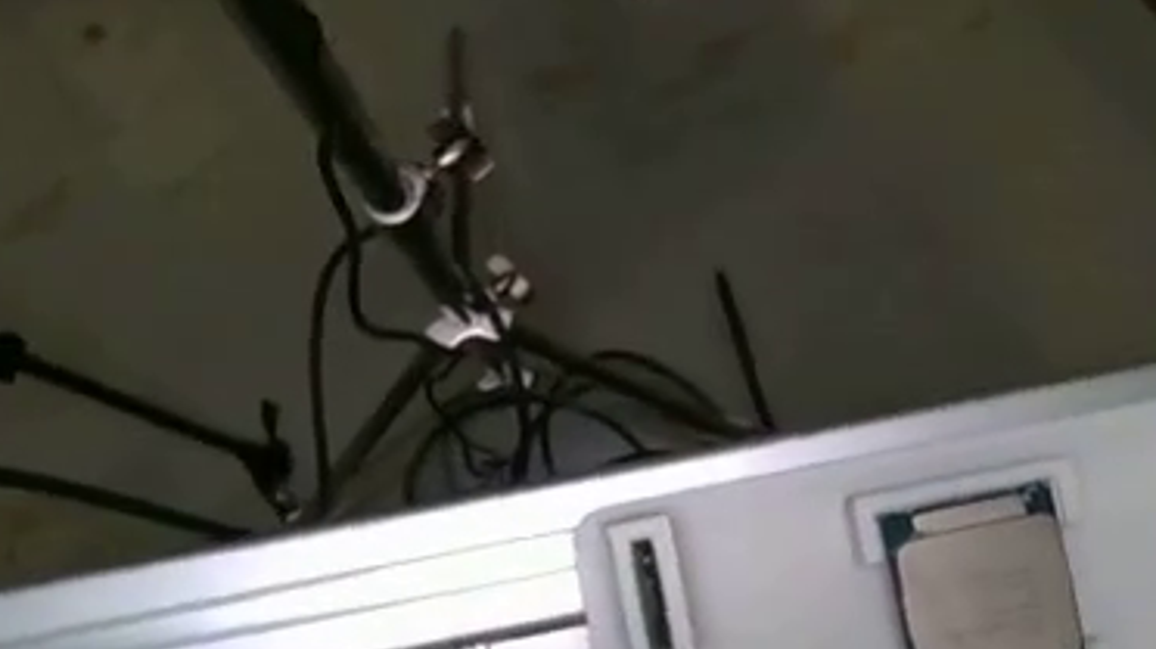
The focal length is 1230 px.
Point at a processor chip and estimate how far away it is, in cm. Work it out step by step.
Pixel: (977, 563)
Opposite edges: (901, 617), (1071, 580)
Apparent size = √((1071 - 901)² + (617 - 580)²) = 174 px
True size ≈ 4.4 cm
Distance = focal length × true size / apparent size = 1230 × 4.4 / 174 = 31.1 cm
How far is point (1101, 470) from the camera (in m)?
0.318
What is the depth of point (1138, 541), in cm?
31.7
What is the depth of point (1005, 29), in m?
1.214
